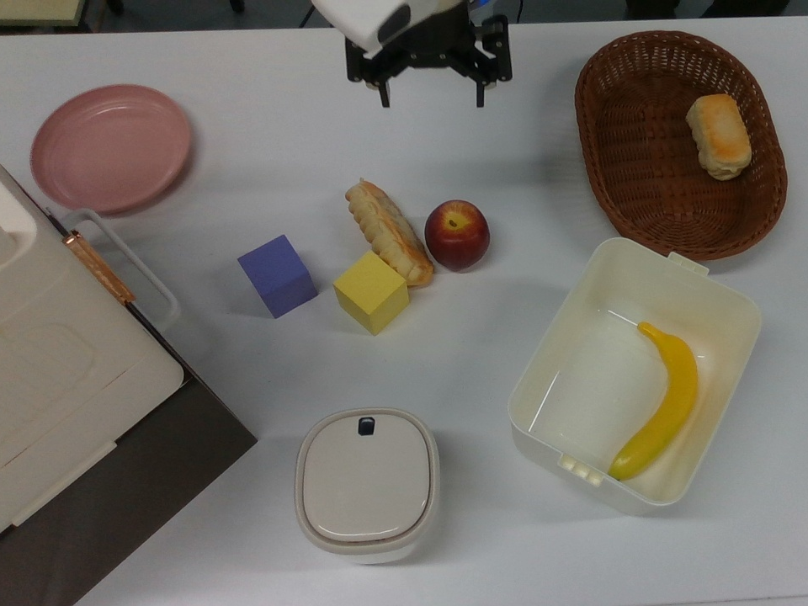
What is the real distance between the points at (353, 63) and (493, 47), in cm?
12.8
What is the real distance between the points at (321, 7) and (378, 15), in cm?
4.6
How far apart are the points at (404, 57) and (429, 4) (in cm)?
10.6
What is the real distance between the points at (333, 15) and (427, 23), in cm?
8.0
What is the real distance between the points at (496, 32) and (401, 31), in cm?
9.1
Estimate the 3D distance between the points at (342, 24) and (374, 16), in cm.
2.6
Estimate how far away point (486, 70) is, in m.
0.702
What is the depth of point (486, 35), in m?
0.657
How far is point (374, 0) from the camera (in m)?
0.540
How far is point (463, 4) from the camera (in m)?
0.604
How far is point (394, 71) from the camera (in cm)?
68.0
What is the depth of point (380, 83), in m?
0.705
